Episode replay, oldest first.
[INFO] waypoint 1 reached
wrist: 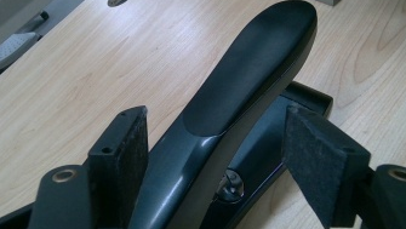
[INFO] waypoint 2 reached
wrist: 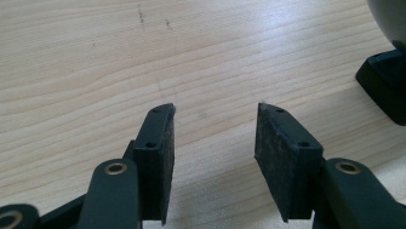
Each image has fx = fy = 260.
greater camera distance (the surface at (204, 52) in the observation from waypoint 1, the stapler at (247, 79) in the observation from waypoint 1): The surface at (204, 52) in the observation from waypoint 1
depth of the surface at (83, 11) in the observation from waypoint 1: 445 mm
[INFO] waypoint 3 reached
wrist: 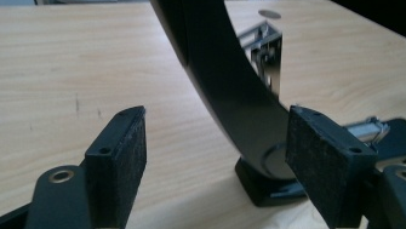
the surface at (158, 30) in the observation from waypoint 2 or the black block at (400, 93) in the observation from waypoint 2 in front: The black block at (400, 93) in the observation from waypoint 2
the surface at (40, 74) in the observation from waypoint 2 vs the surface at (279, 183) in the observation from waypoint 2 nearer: The surface at (279, 183) in the observation from waypoint 2
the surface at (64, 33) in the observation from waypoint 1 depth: 424 mm
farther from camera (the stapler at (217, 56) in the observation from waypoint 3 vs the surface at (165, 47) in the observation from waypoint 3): The surface at (165, 47) in the observation from waypoint 3
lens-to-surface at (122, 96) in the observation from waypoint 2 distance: 176 mm
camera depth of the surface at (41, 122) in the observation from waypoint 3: 247 mm
